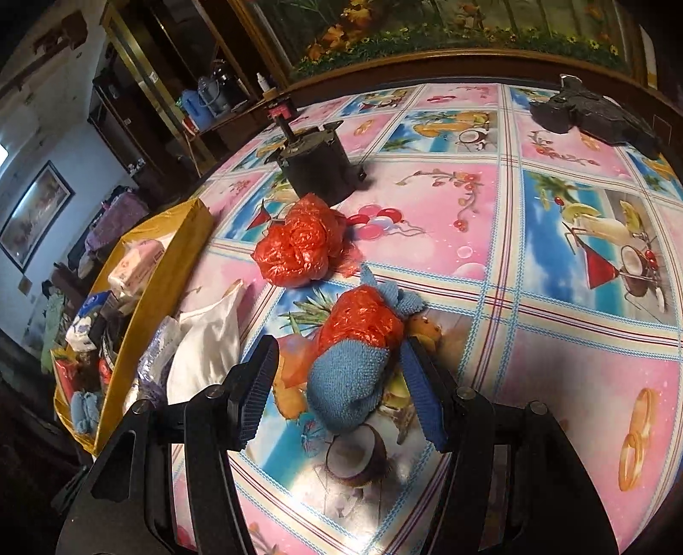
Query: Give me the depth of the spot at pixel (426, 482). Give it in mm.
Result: Looks like 85 millimetres.
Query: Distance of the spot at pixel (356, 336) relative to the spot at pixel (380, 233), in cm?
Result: Somewhere around 9.5 centimetres.
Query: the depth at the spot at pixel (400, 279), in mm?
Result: 154 millimetres or so.
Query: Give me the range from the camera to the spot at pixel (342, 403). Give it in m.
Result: 0.102 metres.
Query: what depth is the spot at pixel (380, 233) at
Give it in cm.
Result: Looks like 18.4 centimetres.
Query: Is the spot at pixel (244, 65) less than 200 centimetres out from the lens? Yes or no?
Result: Yes
